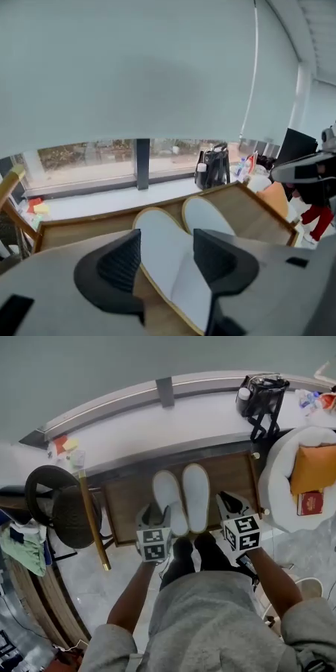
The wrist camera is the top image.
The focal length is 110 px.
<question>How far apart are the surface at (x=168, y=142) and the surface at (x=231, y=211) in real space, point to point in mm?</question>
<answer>768 millimetres</answer>
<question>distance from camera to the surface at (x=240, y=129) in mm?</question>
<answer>857 millimetres</answer>
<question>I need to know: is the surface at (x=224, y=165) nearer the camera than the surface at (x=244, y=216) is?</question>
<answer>No</answer>
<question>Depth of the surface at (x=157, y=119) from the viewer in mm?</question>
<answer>545 millimetres</answer>
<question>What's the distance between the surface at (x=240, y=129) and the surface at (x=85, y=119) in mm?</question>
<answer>1086 millimetres</answer>
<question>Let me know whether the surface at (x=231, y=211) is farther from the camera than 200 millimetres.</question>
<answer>Yes</answer>
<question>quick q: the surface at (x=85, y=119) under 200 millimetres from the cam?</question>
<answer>No</answer>
